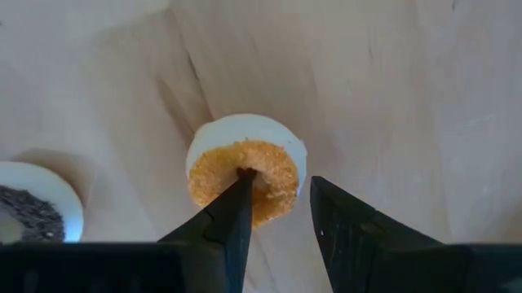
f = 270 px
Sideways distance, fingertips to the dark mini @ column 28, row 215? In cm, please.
10.1 centimeters to the left
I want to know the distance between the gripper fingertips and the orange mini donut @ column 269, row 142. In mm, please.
23 millimeters
